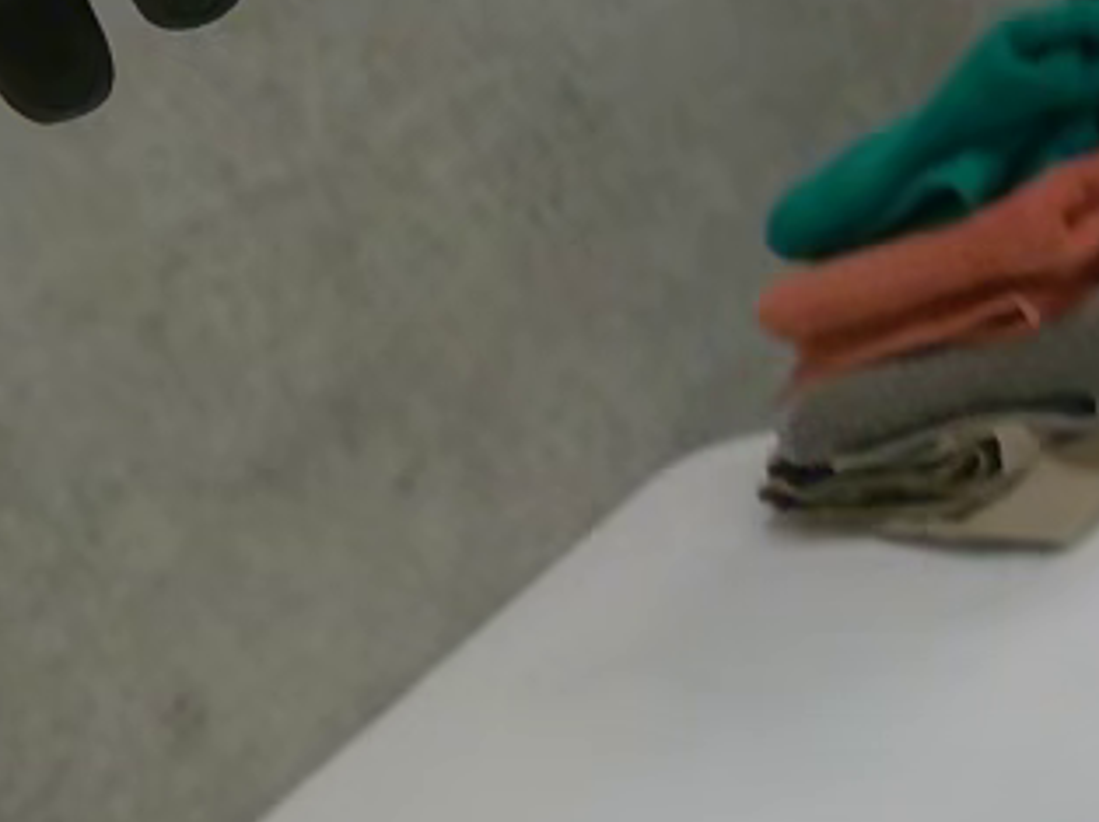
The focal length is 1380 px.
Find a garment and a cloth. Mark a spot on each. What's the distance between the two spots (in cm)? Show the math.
Garment: pixel (1006, 484), depth ≈ 61.6 cm
Cloth: pixel (1006, 271), depth ≈ 59.8 cm
Offset in the image plane ≈ 9.4 cm
Depth offset = 61.6 - 59.8 = 1.8 cm
Distance = sqrt(offset in the image plane^2 + depth offset^2) = sqrt(9.4^2 + 1.8^2) = 9.6 cm
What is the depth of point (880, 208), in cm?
66.5
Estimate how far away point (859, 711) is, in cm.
54.9
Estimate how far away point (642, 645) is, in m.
0.718
